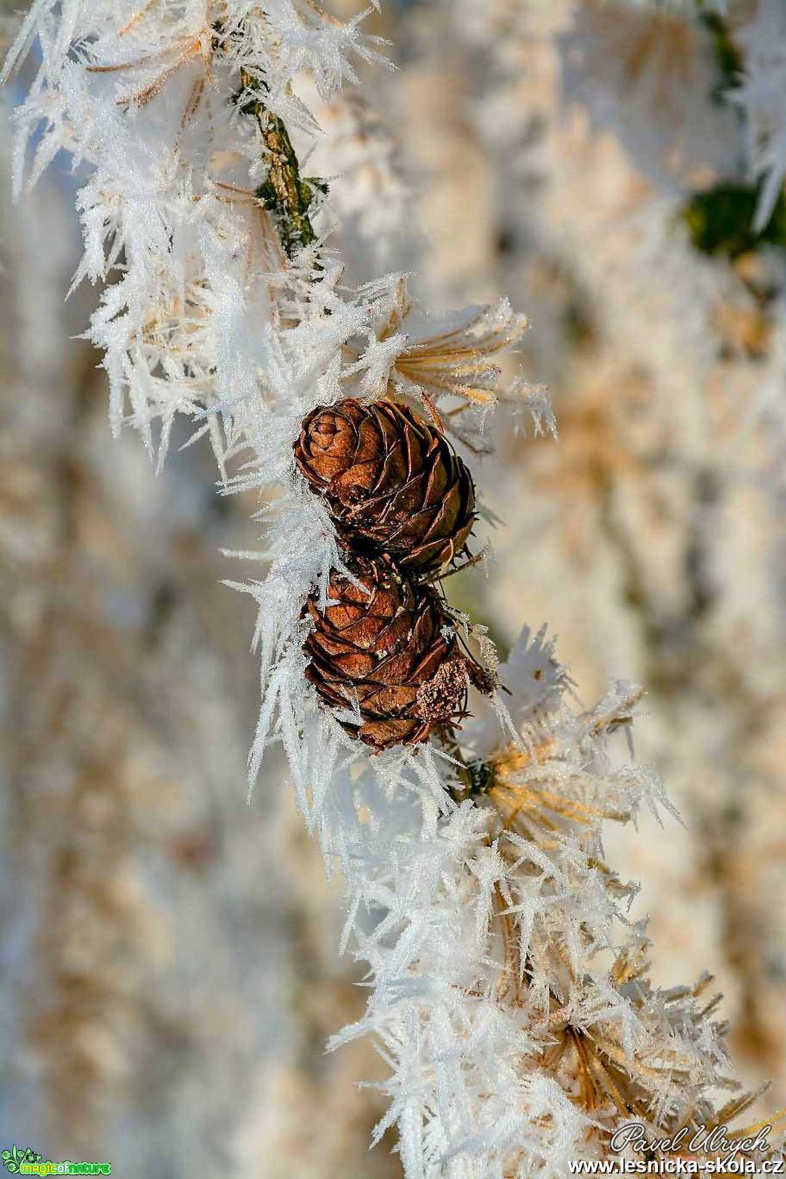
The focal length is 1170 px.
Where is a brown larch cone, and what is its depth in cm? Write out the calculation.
Location: (386, 657)
Edges: (335, 572), (427, 737)
Size in the image = sqrt((427 - 335)**2 + (737 - 572)**2) = 189 px
Actual size ~ 2.7 cm
Distance from the camera = focal length * actual size / size in the image = 1170 * 2.7 / 189 = 16.7 cm
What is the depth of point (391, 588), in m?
0.17
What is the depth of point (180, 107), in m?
0.17
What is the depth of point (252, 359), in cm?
17.3
